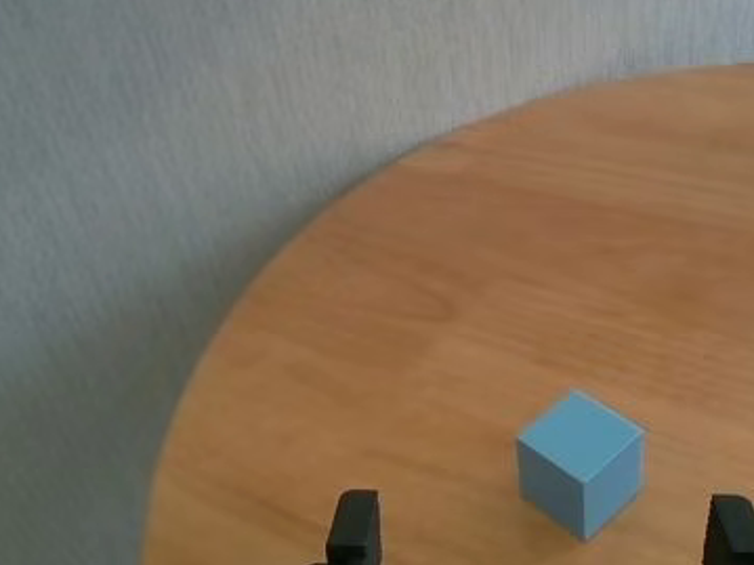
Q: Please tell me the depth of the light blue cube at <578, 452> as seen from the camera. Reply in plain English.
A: Along the camera's viewing axis, the light blue cube at <578, 452> is 262mm out.
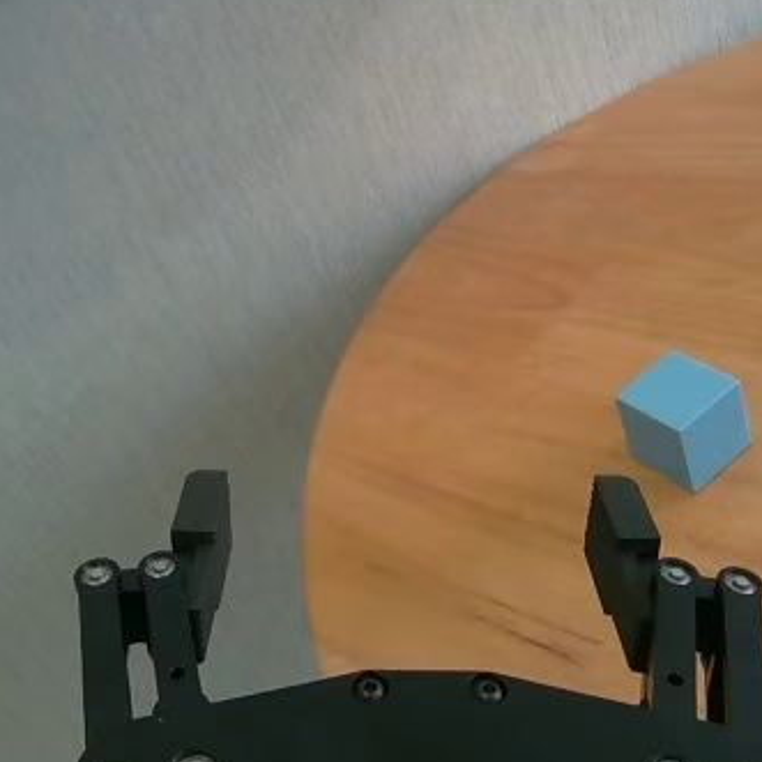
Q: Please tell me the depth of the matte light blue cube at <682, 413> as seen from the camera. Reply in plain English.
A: Along the camera's viewing axis, the matte light blue cube at <682, 413> is 300mm out.
